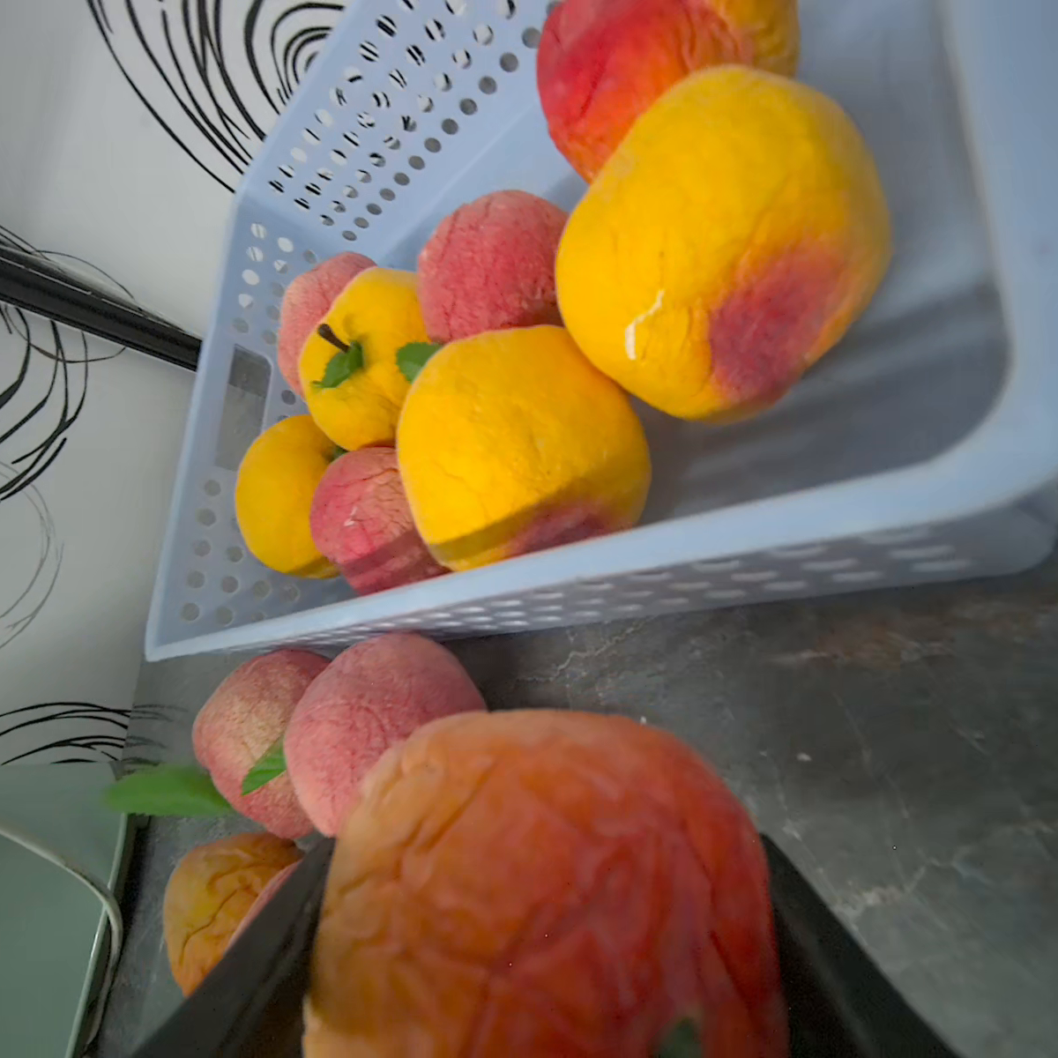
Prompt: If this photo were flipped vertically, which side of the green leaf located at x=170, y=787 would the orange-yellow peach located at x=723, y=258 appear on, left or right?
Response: right

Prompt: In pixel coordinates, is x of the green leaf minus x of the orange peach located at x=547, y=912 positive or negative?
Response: negative

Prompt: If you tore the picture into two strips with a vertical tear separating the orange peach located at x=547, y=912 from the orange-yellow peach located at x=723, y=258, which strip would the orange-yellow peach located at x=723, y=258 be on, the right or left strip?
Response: right

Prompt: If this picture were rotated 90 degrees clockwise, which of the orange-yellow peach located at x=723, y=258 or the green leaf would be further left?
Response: the green leaf

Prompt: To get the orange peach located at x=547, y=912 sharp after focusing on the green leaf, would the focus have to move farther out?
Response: no

